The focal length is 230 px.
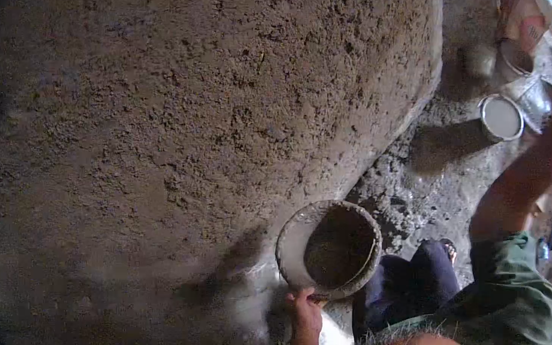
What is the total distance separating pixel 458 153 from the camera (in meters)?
0.96

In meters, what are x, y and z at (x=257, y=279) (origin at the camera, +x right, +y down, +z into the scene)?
(-0.107, 0.532, 1.080)

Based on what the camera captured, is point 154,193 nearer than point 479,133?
Yes

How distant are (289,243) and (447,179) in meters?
0.94

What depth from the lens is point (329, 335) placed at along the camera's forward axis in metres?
0.96

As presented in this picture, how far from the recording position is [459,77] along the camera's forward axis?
92.9 centimetres

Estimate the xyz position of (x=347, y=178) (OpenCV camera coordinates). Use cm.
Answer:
(32.1, 2.8, 101.3)

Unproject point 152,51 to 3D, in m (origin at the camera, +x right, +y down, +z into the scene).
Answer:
(-0.172, -0.157, 0.251)

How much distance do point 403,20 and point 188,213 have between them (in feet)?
2.48

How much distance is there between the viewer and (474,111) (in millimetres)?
900

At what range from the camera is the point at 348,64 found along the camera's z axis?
1.629 ft

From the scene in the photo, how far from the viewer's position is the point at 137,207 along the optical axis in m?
0.41

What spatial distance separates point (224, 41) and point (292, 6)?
0.13 metres

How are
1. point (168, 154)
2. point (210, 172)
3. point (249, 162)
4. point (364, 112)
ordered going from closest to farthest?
point (168, 154)
point (210, 172)
point (249, 162)
point (364, 112)

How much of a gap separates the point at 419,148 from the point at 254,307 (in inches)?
45.05

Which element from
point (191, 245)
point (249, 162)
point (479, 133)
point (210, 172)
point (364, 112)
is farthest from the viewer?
point (479, 133)

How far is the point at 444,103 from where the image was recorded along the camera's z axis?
3.316 ft

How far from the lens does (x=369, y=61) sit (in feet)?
1.75

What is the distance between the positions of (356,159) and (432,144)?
517 millimetres

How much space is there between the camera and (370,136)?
854 millimetres

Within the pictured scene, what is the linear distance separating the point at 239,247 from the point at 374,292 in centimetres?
48.5

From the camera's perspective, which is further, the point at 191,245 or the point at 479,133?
the point at 479,133
